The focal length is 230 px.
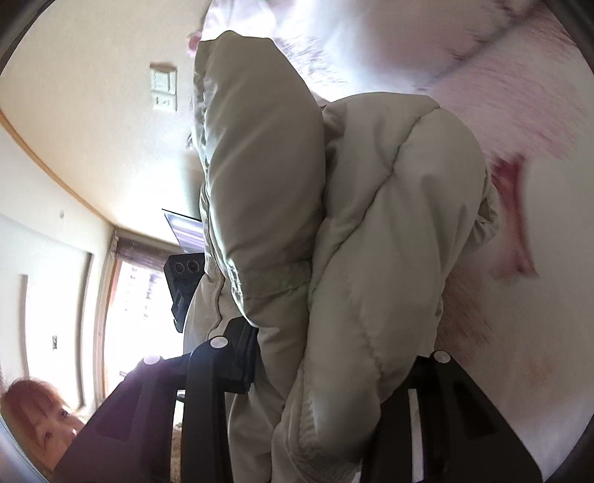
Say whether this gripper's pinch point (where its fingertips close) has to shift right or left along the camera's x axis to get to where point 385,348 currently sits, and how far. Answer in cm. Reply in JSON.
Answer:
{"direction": "right", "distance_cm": 2.4}

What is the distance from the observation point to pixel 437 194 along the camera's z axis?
59 mm

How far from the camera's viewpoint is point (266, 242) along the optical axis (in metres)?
0.077

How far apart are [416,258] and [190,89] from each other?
0.650m

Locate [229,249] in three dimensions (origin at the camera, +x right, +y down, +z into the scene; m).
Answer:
(-0.023, 0.002, 0.076)

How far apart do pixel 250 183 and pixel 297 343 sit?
0.192ft

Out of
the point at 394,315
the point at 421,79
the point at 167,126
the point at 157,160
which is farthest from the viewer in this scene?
the point at 157,160

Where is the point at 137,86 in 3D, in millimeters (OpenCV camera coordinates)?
(-453, -448, 420)

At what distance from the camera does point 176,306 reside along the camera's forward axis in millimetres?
308

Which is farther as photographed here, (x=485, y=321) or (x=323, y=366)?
(x=485, y=321)

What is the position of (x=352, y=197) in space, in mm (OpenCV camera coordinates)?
(18, -15, 73)

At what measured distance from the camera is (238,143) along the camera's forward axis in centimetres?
7.0

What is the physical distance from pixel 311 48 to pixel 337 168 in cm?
26.1

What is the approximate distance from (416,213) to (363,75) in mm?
260

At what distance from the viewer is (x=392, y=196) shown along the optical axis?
0.066 metres

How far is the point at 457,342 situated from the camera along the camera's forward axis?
119 mm

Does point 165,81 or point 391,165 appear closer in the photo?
point 391,165

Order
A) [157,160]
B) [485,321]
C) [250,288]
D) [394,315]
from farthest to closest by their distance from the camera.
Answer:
1. [157,160]
2. [485,321]
3. [250,288]
4. [394,315]

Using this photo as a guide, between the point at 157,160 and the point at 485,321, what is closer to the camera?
the point at 485,321

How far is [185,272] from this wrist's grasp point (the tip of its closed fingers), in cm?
28.4

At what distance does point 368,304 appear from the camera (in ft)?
0.201

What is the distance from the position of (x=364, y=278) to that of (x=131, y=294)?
4.375 metres

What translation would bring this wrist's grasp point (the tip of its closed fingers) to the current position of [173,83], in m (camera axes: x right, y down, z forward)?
(-0.322, -0.454, 0.300)

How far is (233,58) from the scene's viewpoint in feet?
0.215

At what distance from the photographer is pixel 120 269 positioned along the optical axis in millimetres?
2954

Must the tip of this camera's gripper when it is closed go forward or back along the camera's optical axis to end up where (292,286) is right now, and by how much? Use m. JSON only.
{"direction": "back", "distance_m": 0.049}

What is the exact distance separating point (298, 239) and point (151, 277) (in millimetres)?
4062
